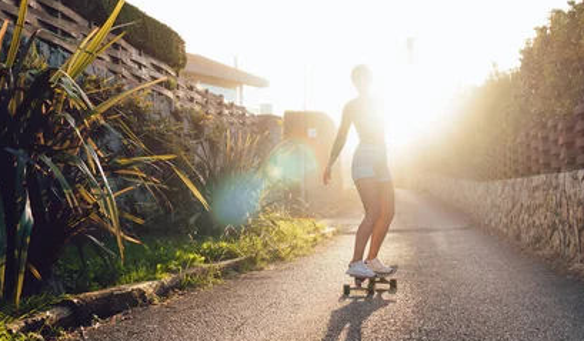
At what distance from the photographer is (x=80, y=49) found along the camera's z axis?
3860mm

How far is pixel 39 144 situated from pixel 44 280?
0.97 metres

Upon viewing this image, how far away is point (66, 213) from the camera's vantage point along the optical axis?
13.2 ft

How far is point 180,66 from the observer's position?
1214cm

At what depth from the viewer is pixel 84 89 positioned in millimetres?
4871

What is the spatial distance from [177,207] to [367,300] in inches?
163

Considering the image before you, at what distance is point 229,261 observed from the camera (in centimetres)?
637

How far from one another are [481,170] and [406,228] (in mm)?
5239

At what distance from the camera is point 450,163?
23.7 m

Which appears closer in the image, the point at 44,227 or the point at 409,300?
the point at 44,227

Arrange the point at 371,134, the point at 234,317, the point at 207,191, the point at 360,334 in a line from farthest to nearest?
the point at 207,191, the point at 371,134, the point at 234,317, the point at 360,334

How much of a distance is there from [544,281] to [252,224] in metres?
4.23

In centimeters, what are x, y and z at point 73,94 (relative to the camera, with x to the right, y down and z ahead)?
(-132, -47, 342)

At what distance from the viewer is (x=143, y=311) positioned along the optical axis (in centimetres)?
435

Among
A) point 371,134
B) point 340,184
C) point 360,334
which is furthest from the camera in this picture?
point 340,184

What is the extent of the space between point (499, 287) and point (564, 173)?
3062 mm

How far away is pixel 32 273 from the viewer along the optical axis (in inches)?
152

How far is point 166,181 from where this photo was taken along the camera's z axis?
26.7 feet

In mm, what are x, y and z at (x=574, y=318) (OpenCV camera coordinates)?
(2042, 1075, 3744)

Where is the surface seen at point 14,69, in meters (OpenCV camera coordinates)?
(-1.80, -0.67, 3.71)

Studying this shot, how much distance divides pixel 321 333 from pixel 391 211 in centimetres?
183

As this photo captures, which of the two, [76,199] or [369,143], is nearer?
[76,199]

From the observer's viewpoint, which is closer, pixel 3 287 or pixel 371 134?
pixel 3 287
